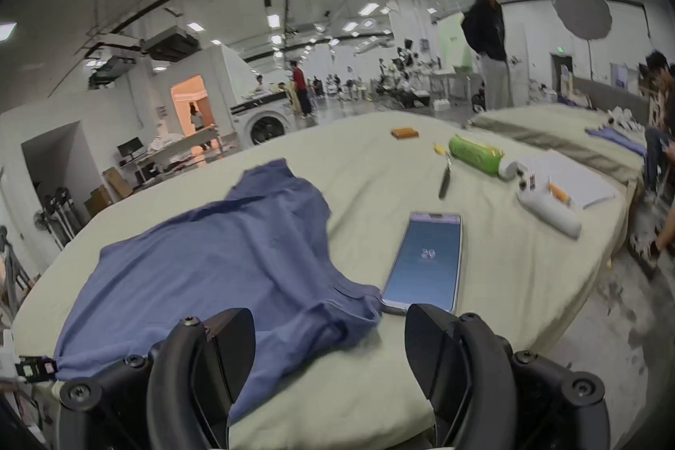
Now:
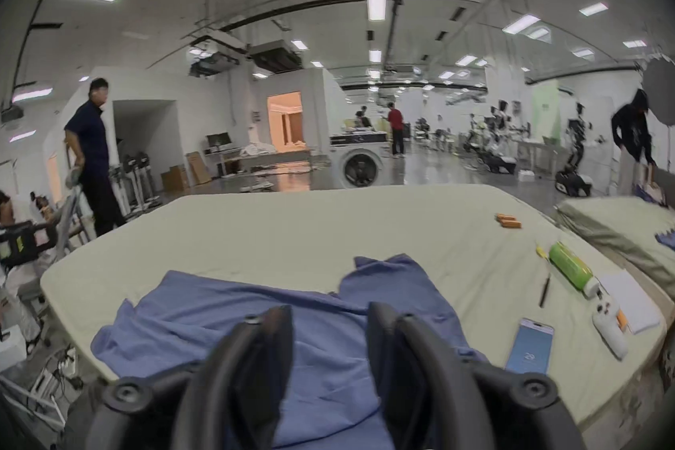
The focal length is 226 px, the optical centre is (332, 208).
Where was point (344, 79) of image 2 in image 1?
[247, 51]
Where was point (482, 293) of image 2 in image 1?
[364, 199]
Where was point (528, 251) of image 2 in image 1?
[425, 152]
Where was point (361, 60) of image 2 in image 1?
[260, 29]
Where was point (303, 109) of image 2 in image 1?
[207, 91]
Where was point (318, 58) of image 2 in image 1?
[216, 36]
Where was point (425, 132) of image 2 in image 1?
[337, 86]
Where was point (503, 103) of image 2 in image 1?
[408, 41]
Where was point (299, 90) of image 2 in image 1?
[200, 73]
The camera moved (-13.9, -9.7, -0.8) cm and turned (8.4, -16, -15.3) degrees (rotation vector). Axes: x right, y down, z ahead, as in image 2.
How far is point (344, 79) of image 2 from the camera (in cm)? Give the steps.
Match in image 1: (247, 51)
Lens distortion: too large to triangulate
Estimated depth ≈ 786.3 cm
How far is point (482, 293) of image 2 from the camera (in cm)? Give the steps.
Match in image 1: (364, 199)
Lens distortion: too large to triangulate
Estimated depth ≈ 35.5 cm
